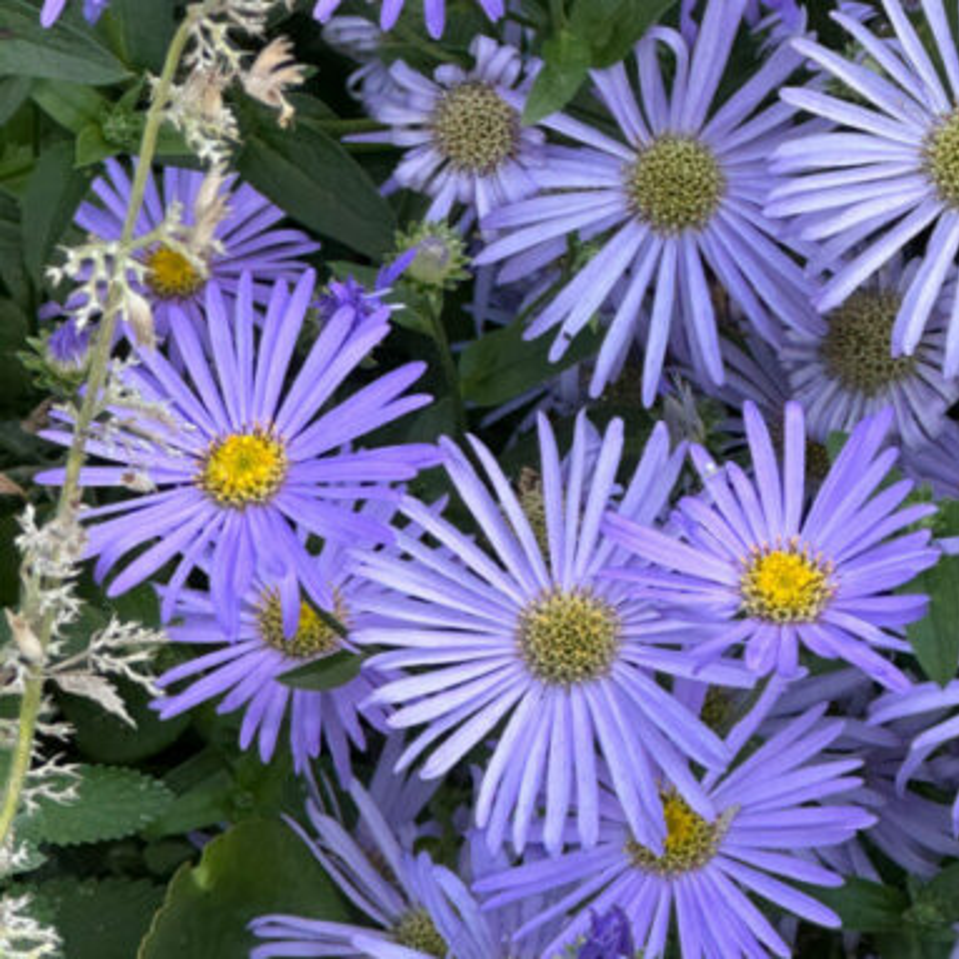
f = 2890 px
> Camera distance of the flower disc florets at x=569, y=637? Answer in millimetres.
354
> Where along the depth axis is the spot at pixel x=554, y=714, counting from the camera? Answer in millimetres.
353
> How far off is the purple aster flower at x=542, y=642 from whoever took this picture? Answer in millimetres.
356
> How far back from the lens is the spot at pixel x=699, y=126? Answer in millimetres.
383
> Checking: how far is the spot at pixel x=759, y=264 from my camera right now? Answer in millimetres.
380
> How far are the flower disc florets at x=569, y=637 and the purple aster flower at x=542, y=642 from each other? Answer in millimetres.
4
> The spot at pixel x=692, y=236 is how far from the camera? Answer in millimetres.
383
